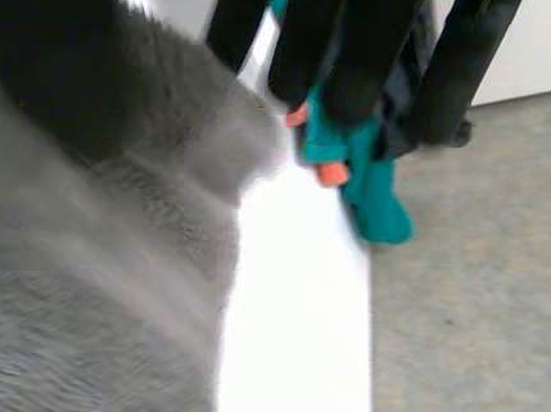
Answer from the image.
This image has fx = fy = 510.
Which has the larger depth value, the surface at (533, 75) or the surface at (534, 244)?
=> The surface at (533, 75).
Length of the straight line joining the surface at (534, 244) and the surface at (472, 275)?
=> About 8.9 centimeters.
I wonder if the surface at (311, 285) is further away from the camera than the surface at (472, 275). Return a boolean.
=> False
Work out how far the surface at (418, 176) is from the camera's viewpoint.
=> About 79.3 centimeters.
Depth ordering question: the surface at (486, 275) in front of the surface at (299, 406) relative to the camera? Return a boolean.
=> False
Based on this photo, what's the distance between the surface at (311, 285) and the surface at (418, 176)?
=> About 37.5 centimeters.
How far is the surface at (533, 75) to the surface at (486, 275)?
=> About 33.2 centimeters.
